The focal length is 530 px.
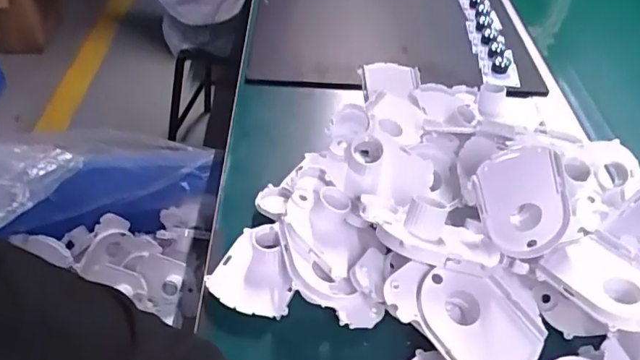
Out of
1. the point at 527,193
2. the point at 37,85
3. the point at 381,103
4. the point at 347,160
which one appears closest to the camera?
the point at 527,193

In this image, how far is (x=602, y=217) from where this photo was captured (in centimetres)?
42.9

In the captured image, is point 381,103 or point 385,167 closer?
point 385,167

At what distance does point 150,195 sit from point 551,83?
0.56 metres

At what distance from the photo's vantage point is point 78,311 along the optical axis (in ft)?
0.78

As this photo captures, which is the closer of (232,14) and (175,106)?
(232,14)

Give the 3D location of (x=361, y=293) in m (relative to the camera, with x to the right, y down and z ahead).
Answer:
(0.030, 0.082, 0.380)

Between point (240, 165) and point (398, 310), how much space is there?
23.6 cm

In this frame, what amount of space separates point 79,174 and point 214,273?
428 mm

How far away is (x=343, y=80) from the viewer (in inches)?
23.61

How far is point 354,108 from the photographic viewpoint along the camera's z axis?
17.63 inches

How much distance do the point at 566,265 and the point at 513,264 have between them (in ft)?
0.12

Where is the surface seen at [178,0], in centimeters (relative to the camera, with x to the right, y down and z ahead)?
(-27.4, -34.7, 101.9)

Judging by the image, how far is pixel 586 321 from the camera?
39.3 centimetres

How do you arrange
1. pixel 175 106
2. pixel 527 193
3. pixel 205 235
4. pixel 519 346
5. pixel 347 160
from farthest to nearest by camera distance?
1. pixel 175 106
2. pixel 205 235
3. pixel 347 160
4. pixel 527 193
5. pixel 519 346

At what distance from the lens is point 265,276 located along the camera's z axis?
419 mm

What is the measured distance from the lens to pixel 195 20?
1.03m

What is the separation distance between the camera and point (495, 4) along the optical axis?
70.0 centimetres

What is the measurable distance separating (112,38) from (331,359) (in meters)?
1.63

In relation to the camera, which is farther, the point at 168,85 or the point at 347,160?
the point at 168,85

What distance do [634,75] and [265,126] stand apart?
4.246ft

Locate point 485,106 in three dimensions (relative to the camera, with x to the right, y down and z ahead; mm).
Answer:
(182, -81, 578)

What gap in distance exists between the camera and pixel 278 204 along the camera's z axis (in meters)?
0.48
